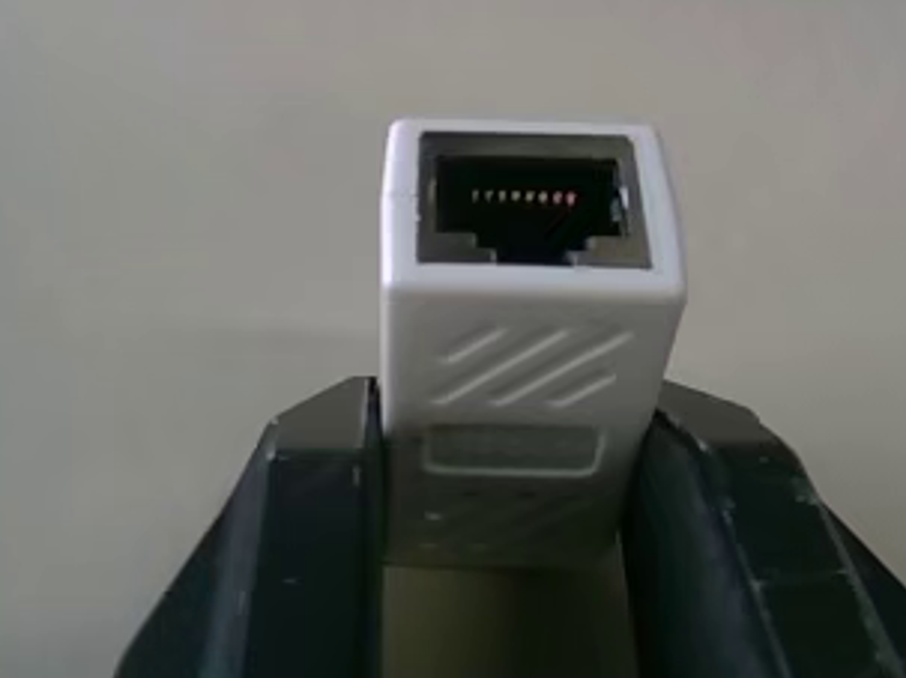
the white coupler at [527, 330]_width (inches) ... 0.8
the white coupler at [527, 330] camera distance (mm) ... 81
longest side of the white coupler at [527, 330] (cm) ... 3.6
